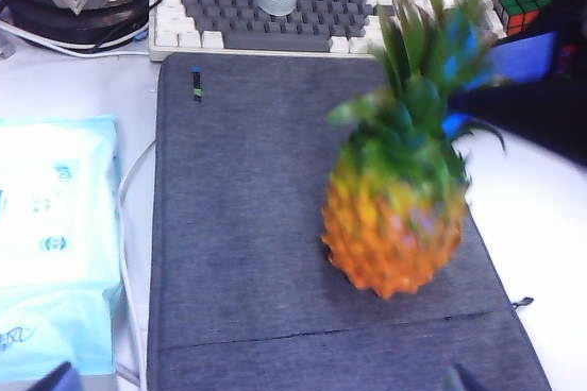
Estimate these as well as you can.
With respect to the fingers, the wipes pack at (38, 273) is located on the left.
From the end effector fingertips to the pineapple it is 8.8 inches.
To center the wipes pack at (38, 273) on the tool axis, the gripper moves 6.3 inches to the left and 4.8 inches down.
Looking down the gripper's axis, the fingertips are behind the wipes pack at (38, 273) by 6.7 inches.
